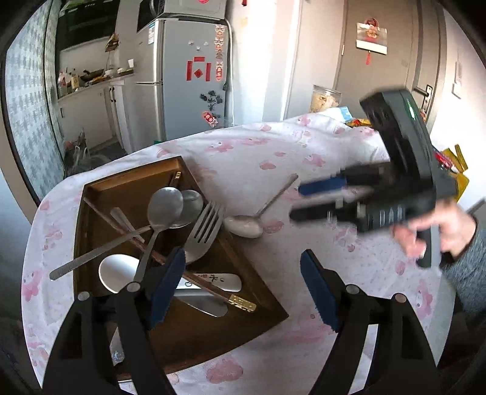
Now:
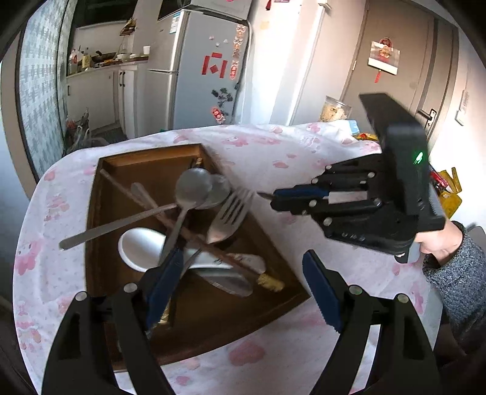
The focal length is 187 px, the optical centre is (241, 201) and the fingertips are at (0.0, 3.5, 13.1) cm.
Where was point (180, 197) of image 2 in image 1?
[152, 219]
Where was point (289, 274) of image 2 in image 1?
[265, 292]
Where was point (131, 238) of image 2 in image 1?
[108, 265]
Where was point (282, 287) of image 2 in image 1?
[254, 308]
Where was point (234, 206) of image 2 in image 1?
[206, 222]
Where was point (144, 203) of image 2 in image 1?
[121, 228]
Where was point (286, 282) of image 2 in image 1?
[260, 302]
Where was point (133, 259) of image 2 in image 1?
[111, 285]
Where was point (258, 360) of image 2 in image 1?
[236, 378]
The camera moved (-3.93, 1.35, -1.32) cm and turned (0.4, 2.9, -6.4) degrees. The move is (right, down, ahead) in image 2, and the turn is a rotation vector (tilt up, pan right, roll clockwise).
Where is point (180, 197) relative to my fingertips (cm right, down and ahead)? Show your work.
Same point in image 1: (152, 219)
Lens distortion: too large to triangulate
Estimated depth ~ 18.4 cm
Right of the camera ~ -6.2 cm
Down from the camera ~ -0.4 cm
From the fingertips = (right, down, depth) - fingertips = (-6.2, -0.4, 18.4) - (0.0, 3.5, 13.1) = (-6.2, -3.9, 5.3) cm
If I closed now, would that point be between the fingertips? no
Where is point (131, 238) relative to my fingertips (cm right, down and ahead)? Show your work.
Same point in image 1: (108, 265)
Lens distortion: too large to triangulate
Estimated depth ~ 14.0 cm
Right of the camera ~ -9.6 cm
Down from the camera ~ 3.2 cm
From the fingertips = (right, down, depth) - fingertips = (-9.6, 3.2, 14.0) - (0.0, 3.5, 13.1) = (-9.6, -0.3, 0.9) cm
If I closed now, would that point be between the fingertips? no
